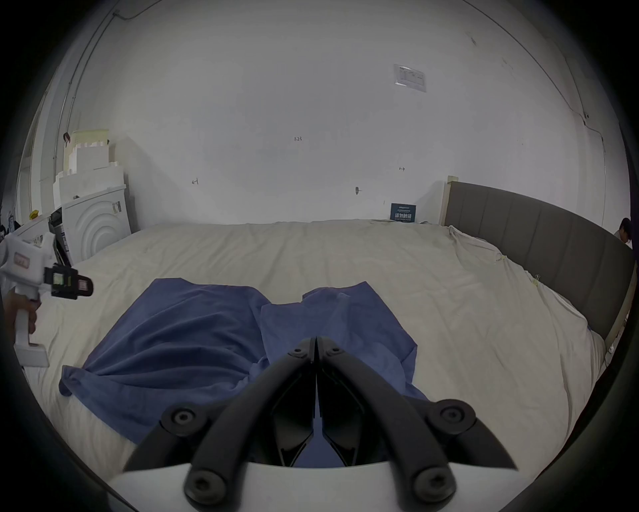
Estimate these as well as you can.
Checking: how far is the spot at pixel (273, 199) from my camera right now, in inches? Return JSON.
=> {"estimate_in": 40.4}
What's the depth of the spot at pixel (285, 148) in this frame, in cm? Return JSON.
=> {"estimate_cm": 92.0}
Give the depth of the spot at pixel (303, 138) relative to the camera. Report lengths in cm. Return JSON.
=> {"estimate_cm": 90.3}
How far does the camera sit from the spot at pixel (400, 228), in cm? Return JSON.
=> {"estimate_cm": 89.2}
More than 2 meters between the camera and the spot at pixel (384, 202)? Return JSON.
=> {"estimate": false}
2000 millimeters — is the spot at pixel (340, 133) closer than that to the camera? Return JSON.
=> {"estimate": true}
